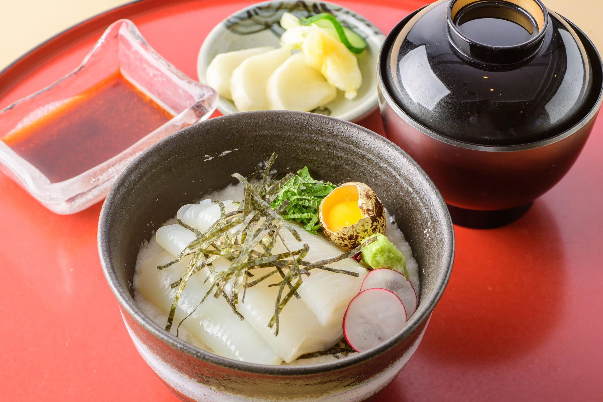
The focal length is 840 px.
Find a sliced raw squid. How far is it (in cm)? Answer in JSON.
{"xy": [312, 286], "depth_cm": 32.3}
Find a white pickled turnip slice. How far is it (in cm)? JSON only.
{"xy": [298, 87], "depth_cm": 45.7}
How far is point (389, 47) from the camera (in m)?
0.391
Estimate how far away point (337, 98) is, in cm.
47.3
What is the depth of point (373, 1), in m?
0.534
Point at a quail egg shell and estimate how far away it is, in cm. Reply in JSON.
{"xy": [351, 214], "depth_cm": 35.0}
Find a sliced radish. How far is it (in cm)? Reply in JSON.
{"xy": [373, 318], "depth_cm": 31.8}
